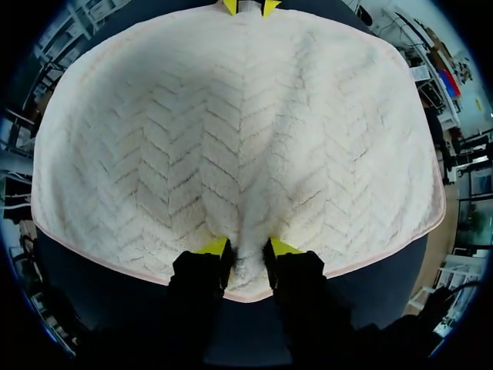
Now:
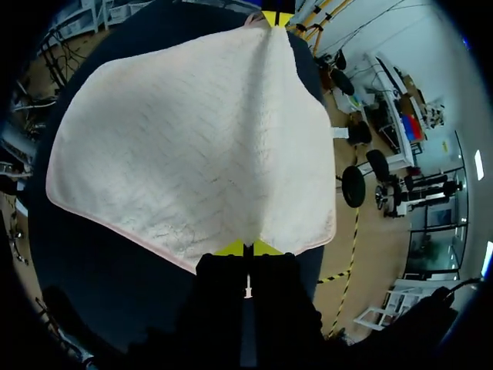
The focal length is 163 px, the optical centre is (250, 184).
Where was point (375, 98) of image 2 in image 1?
[405, 55]
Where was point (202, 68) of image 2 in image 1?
out of view
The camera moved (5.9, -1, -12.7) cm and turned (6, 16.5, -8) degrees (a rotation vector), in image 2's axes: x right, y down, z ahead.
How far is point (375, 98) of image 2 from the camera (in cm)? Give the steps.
Match in image 1: (405, 55)
Lens distortion: too large to triangulate
Depth ≈ 160.3 cm
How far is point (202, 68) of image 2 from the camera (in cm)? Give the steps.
Match in image 1: out of view, so can't triangulate
Depth ≈ 20.8 cm
